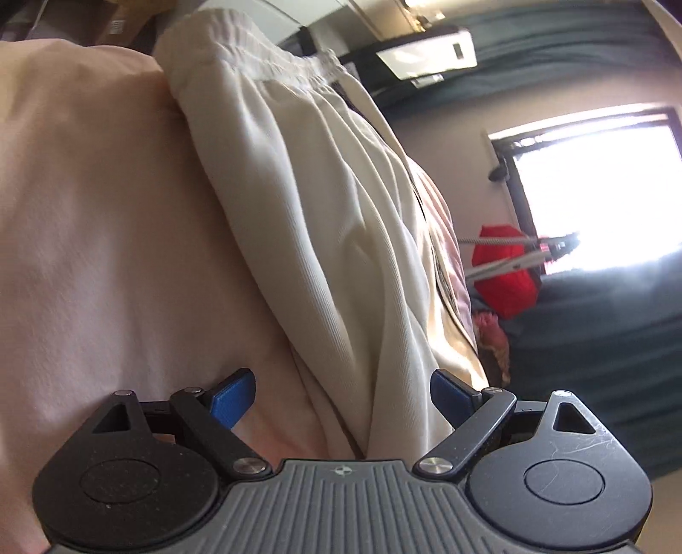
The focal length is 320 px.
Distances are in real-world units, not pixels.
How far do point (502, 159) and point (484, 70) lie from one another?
20.70 inches

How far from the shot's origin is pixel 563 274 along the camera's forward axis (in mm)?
1326

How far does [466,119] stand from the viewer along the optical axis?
4.809 ft

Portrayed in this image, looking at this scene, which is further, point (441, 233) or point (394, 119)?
point (394, 119)

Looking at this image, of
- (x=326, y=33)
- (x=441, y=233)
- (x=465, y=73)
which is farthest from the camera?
(x=465, y=73)

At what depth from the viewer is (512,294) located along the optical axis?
4.081 ft

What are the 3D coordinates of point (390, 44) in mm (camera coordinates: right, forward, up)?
(163, 847, 888)

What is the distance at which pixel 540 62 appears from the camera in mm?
1114

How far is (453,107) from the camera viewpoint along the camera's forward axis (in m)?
1.473

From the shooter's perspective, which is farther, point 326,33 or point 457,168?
point 457,168

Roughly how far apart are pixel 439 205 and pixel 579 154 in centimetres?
156.5

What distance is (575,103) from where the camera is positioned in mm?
1158

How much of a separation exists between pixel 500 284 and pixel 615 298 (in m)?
0.731

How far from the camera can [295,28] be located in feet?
2.494

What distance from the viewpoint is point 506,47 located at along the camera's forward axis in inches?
44.91

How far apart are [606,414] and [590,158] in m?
1.495

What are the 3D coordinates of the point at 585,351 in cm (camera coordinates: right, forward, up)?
(130.5, 133.9, -29.4)

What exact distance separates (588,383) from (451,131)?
1.605m

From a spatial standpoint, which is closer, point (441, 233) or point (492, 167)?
point (441, 233)

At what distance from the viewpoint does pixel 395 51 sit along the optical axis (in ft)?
2.932

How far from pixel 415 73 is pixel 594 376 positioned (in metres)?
1.781

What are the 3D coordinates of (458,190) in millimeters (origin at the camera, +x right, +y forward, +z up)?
(609, 1565, 571)

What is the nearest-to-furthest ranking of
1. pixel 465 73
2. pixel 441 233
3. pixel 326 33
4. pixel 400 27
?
pixel 441 233
pixel 400 27
pixel 326 33
pixel 465 73
